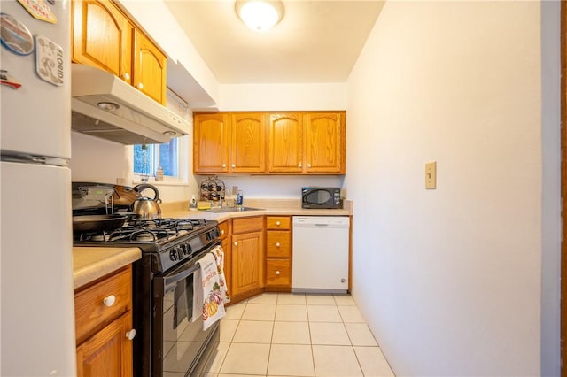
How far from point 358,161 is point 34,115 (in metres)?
2.15

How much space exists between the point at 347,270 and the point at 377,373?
106cm

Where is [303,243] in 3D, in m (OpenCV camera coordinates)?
(0.21, 0.59, 2.44)

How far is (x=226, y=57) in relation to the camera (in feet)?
7.29

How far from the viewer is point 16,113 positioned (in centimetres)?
41

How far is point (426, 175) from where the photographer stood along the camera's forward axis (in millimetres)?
1043

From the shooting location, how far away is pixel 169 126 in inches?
52.2

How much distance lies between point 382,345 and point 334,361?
0.35m

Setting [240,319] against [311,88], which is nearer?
[240,319]

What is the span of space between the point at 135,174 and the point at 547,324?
2.26m

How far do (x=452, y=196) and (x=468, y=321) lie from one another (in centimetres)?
44

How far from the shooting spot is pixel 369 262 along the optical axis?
185 centimetres

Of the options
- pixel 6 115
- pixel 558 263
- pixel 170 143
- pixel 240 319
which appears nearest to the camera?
pixel 6 115

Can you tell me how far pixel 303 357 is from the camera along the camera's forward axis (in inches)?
60.2

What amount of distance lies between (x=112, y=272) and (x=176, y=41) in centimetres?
173

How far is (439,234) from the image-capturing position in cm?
95

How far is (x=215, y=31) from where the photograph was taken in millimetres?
1840

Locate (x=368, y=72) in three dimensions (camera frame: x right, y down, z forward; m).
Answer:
(0.70, -0.97, 1.92)

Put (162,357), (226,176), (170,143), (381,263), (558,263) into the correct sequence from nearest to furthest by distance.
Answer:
1. (558,263)
2. (162,357)
3. (381,263)
4. (170,143)
5. (226,176)

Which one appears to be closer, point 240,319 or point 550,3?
point 550,3

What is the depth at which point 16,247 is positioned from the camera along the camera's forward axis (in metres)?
0.40

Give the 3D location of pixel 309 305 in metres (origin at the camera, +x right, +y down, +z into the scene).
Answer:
(0.25, 1.13, 2.21)

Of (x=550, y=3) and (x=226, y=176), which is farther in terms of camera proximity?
(x=226, y=176)
